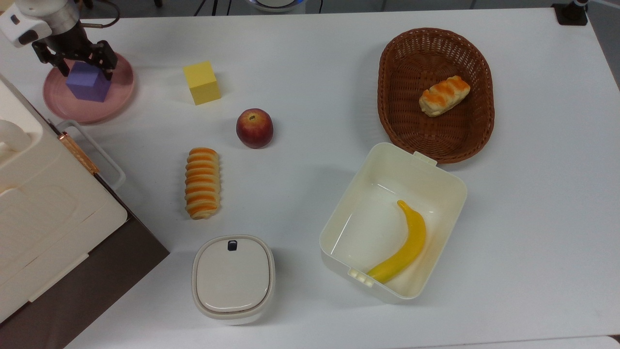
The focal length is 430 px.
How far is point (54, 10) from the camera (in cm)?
73.0
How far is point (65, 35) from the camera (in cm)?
78.7
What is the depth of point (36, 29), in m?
0.74
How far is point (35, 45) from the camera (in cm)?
84.2
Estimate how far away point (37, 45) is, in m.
0.84
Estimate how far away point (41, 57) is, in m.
0.88
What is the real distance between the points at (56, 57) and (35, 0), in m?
0.18
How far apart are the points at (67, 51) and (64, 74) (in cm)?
12.7
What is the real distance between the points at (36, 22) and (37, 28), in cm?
1.2
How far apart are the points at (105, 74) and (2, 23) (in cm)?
20.8
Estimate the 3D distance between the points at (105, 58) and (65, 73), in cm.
13.0
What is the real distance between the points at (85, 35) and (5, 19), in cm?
13.0
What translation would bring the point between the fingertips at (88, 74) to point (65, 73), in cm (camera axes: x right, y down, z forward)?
-4.2, 0.1, -1.3
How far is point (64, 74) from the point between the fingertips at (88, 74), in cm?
4.7
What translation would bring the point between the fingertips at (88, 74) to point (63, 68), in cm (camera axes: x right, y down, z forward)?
-4.0, -0.8, -2.4
